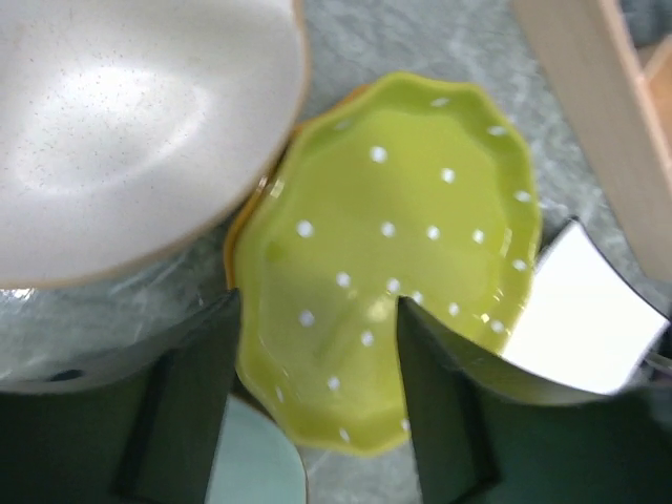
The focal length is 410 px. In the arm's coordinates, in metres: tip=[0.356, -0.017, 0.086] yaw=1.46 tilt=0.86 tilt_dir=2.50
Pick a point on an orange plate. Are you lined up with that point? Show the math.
Orange plate: pixel (230, 253)
Spot straight below the gripper: (276, 281)
Gap right in the image ≈ -0.020 m
Gap up in the image ≈ 0.014 m
Image right, in the arm's axes = (cos(yaw), sin(yaw)) = (cos(1.46), sin(1.46)) = (0.111, 0.994)
Image up, in the arm's axes = (-sin(yaw), cos(yaw)) = (-0.994, 0.111)
Move = gap right × image right + gap up × image up = -0.020 × (0.111, 0.994) + 0.014 × (-0.994, 0.111) = (-0.016, -0.018) m
Goal = tip + move = (0.356, -0.017) + (-0.016, -0.018) = (0.340, -0.035) m
Length of the move = √((-0.016)² + (-0.018)²) = 0.024 m
Lined up (within 0.02 m)? 0.024 ≥ 0.02, so no
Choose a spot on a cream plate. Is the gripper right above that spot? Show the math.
Cream plate: pixel (126, 126)
Spot straight below the gripper: (276, 281)
Gap right in the image ≈ -0.055 m
Gap up in the image ≈ 0.064 m
Image right, in the arm's axes = (cos(yaw), sin(yaw)) = (cos(1.46), sin(1.46)) = (0.111, 0.994)
Image up, in the arm's axes = (-sin(yaw), cos(yaw)) = (-0.994, 0.111)
Move = gap right × image right + gap up × image up = -0.055 × (0.111, 0.994) + 0.064 × (-0.994, 0.111) = (-0.070, -0.048) m
Goal = tip + move = (0.356, -0.017) + (-0.070, -0.048) = (0.286, -0.065) m
Length of the move = √((-0.070)² + (-0.048)²) = 0.085 m
Lined up (within 0.02 m)? 0.085 ≥ 0.02, so no
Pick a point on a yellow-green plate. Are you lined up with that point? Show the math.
Yellow-green plate: pixel (399, 231)
Spot straight below the gripper: (276, 281)
Gap right in the image ≈ 0.068 m
Gap up in the image ≈ 0.020 m
Image right, in the arm's axes = (cos(yaw), sin(yaw)) = (cos(1.46), sin(1.46)) = (0.111, 0.994)
Image up, in the arm's axes = (-sin(yaw), cos(yaw)) = (-0.994, 0.111)
Move = gap right × image right + gap up × image up = 0.068 × (0.111, 0.994) + 0.020 × (-0.994, 0.111) = (-0.012, 0.070) m
Goal = tip + move = (0.356, -0.017) + (-0.012, 0.070) = (0.344, 0.053) m
Length of the move = √((-0.012)² + 0.070²) = 0.071 m
Lined up (within 0.02 m)? 0.071 ≥ 0.02, so no
